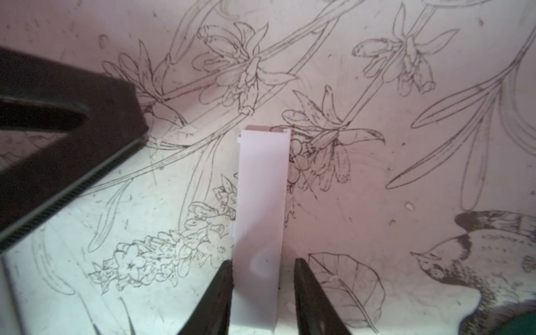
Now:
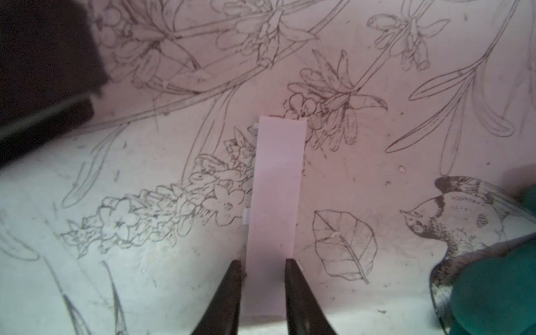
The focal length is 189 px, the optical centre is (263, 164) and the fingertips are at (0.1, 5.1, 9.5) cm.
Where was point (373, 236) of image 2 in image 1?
[379, 281]
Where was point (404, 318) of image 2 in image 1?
out of view
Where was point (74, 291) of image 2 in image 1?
[101, 321]
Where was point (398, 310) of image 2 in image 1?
out of view
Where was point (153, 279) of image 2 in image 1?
[160, 315]
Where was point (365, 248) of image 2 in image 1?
[370, 293]
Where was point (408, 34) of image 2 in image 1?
[404, 55]
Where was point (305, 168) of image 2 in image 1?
[294, 210]
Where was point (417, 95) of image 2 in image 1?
[421, 121]
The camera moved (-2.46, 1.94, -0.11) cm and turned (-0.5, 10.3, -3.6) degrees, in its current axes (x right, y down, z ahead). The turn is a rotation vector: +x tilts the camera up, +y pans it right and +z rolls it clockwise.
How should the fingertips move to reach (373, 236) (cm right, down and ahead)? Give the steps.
Same point in image 1: (379, 281)
Lens distortion: small
Corrected for the turn = (379, 281) rotated by (0.5, -10.3, 3.6) degrees = (329, 275)
Disparity in x = 329 - 373 = -44 px
Pixels from centre = 329 - 263 = 66 px
Depth = (focal length * move right - pixels from centre * move ahead) / disparity = (189 * (-2.46) - 66 * (-0.11)) / (-44) = (-464.94 - (-7.26)) / (-44) = -457.68 / (-44) = 10.4 cm
Right of the camera: about 6.1 cm
Down from the camera: about 3.7 cm
From the fingertips = (right, down, depth) - fingertips = (6.1, 3.7, 10.4) - (0.1, 5.1, 9.5) = (6.0, -1.4, 0.9) cm
Between the fingers? no
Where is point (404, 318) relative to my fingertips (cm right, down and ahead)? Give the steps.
Same point in image 1: out of view, so can't triangulate
Estimated depth: about 11.1 cm
Right of the camera: about 8.3 cm
Down from the camera: about 8.5 cm
From the fingertips = (right, down, depth) - fingertips = (8.3, 8.5, 11.1) - (0.1, 5.1, 9.5) = (8.2, 3.4, 1.6) cm
Between the fingers? no
